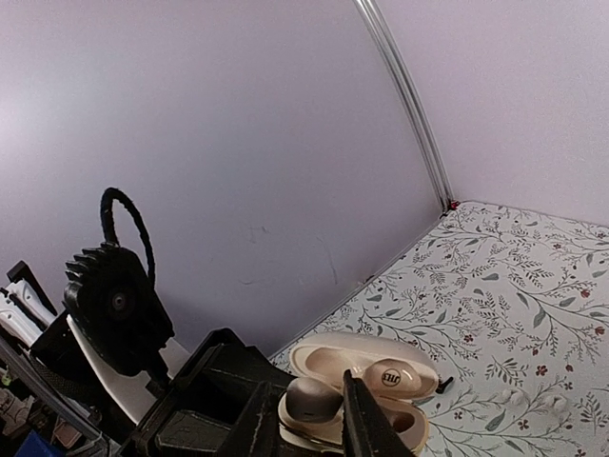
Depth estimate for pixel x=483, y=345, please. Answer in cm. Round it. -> Approx. 40 cm.
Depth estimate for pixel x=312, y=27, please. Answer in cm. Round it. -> Approx. 58 cm.
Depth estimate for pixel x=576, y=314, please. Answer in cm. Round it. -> Approx. 34 cm.
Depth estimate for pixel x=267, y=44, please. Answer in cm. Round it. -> Approx. 56 cm.
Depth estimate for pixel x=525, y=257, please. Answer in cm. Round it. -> Approx. 49 cm.
